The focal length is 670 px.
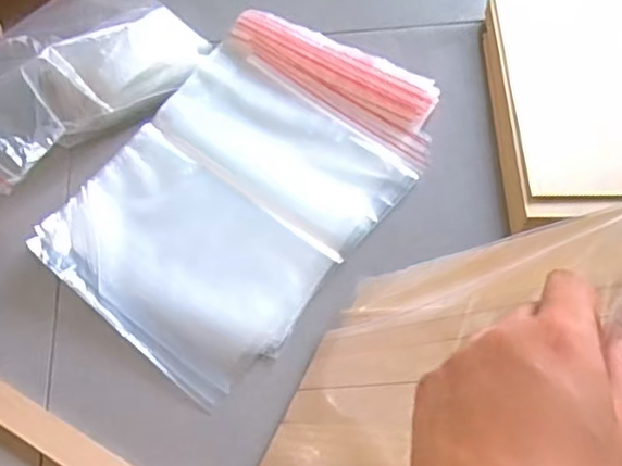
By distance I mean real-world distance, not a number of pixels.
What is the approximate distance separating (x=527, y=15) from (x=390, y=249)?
33.9 cm

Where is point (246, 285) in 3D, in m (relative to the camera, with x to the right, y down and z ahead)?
(-0.061, 0.050, 0.627)

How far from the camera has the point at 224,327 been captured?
0.604 meters

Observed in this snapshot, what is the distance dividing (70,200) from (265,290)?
8.66 inches

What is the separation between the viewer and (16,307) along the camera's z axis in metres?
0.622

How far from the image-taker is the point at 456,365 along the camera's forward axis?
273mm

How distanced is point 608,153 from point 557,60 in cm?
13.2

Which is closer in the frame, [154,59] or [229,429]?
[229,429]

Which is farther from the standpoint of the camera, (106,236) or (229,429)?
(106,236)

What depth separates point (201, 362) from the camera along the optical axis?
58.5 centimetres

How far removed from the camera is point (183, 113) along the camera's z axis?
724 millimetres

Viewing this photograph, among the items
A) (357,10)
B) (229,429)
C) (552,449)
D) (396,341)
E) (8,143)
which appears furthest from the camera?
(357,10)

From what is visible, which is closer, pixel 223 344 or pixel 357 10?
pixel 223 344

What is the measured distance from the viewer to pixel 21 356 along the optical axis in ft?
1.950

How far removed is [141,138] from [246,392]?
0.300 meters

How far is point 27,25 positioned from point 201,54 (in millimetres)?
225

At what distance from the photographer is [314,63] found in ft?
2.420

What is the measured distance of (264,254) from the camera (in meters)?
0.642

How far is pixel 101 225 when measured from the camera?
65.1 centimetres

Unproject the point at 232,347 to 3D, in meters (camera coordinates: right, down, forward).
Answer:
(-0.071, 0.103, 0.595)

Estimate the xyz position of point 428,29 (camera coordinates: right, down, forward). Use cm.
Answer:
(13.6, -23.3, 80.7)

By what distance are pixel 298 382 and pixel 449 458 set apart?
34.1 centimetres

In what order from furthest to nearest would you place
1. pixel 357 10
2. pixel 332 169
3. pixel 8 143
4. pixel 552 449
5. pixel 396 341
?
pixel 357 10 > pixel 332 169 > pixel 8 143 > pixel 396 341 > pixel 552 449
